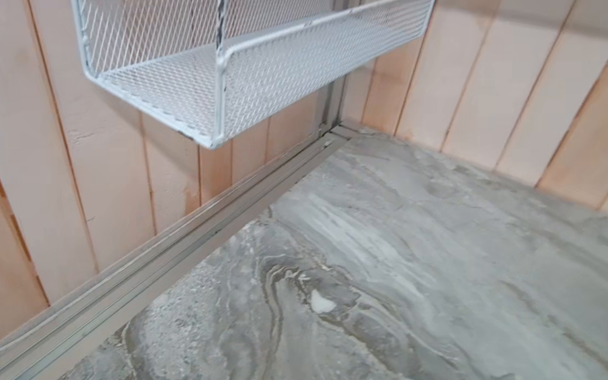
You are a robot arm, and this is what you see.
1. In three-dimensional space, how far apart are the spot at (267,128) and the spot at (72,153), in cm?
27 cm
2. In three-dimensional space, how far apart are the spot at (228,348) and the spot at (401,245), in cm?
19 cm
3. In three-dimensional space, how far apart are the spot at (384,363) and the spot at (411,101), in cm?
38 cm
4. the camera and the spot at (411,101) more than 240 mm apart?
yes
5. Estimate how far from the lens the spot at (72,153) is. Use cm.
27 cm
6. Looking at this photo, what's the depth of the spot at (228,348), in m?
0.25 m
